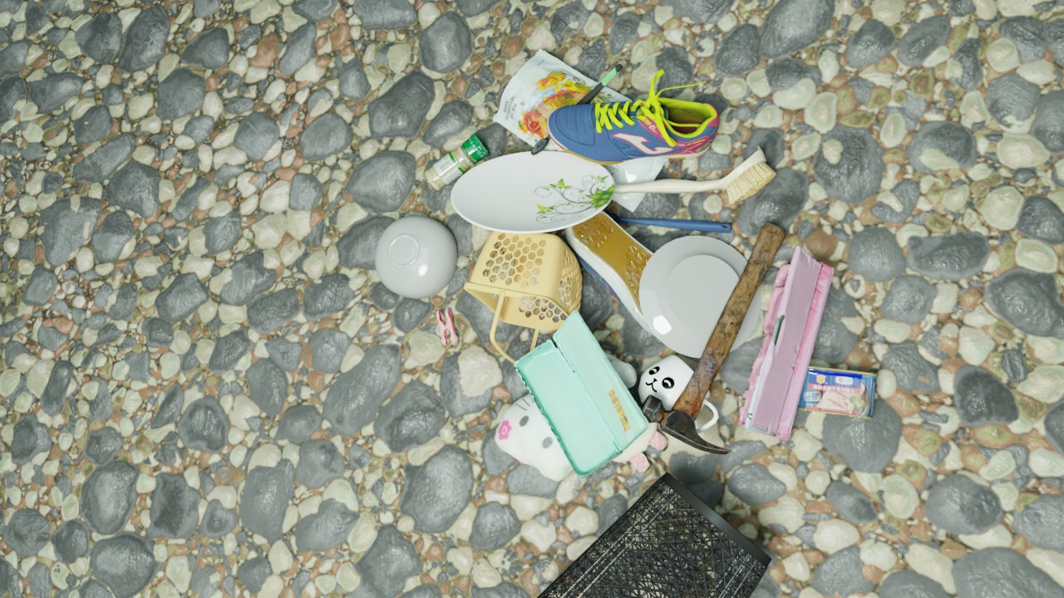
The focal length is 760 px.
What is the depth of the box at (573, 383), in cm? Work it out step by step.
Opposite edges: (543, 343), (616, 457)
True span: about 17.9 cm
Span in the image = sqrt((616 - 543)^2 + (457 - 343)^2) = 135 px
Distance = focal length * true span / span in the image = 760 * 17.9 / 135 = 100.8 cm
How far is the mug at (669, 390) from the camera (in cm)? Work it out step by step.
Opposite edges: (639, 376), (719, 416)
True span: about 11.9 cm
Span in the image = sqrt((719 - 639)^2 + (416 - 376)^2) = 89 px
Distance = focal length * true span / span in the image = 760 * 11.9 / 89 = 101.6 cm
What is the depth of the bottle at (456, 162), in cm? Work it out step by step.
Opposite edges: (428, 184), (483, 143)
True span: about 10.9 cm
Span in the image = sqrt((483 - 428)^2 + (184 - 143)^2) = 69 px
Distance = focal length * true span / span in the image = 760 * 10.9 / 69 = 120.1 cm
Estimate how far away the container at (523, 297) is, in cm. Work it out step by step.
Opposite edges: (511, 233), (512, 362)
True span: about 18.2 cm
Span in the image = sqrt((512 - 511)^2 + (362 - 233)^2) = 129 px
Distance = focal length * true span / span in the image = 760 * 18.2 / 129 = 107.2 cm
